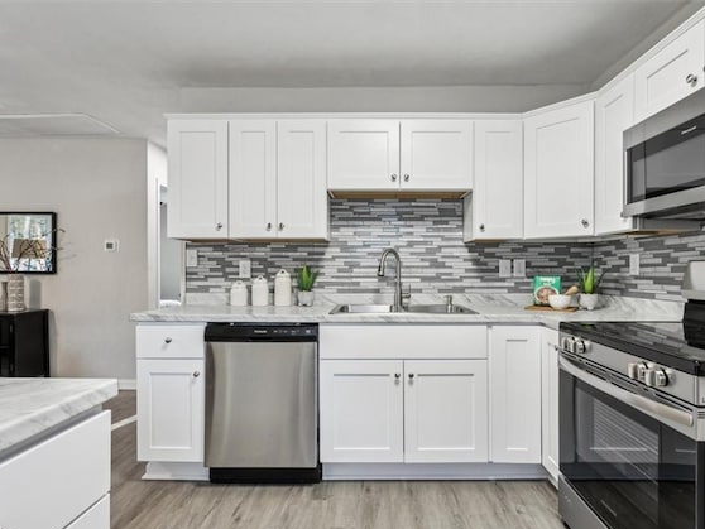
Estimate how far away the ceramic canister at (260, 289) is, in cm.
302.7
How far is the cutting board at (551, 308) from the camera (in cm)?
278.1
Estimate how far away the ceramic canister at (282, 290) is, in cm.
301.0
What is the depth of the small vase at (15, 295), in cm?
432.2
